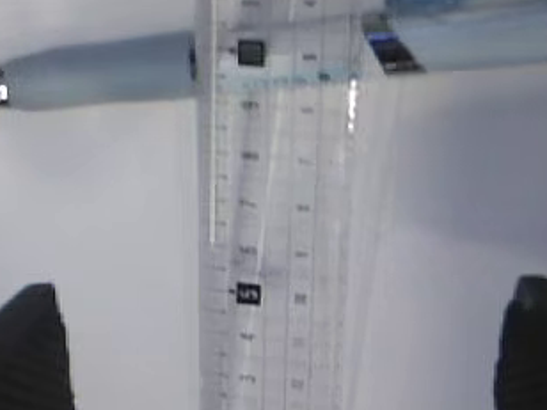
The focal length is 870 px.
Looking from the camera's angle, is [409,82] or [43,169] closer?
[409,82]

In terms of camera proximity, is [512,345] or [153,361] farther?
[153,361]

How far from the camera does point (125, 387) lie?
0.200 m

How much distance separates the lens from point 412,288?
0.178 metres

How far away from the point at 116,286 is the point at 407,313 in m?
0.062

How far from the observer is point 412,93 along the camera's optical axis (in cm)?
16.4

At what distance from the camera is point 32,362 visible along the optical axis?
106 millimetres

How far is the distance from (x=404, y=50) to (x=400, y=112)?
1.5cm

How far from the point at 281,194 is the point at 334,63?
0.030 metres

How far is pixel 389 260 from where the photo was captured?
0.177m

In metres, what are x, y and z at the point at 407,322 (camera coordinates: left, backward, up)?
(-0.027, -0.181, -0.024)

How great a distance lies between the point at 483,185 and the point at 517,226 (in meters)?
0.010

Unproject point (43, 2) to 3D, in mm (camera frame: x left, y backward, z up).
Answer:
(46, -172, 40)

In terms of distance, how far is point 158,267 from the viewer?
187 millimetres

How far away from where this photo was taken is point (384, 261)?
6.98 inches

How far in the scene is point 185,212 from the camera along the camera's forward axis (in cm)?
18.2

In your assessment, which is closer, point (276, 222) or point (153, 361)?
point (276, 222)

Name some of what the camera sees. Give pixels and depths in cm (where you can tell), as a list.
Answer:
- short clear plastic ruler (279, 123)
- pale blue-grey pen (123, 70): 16.7 cm
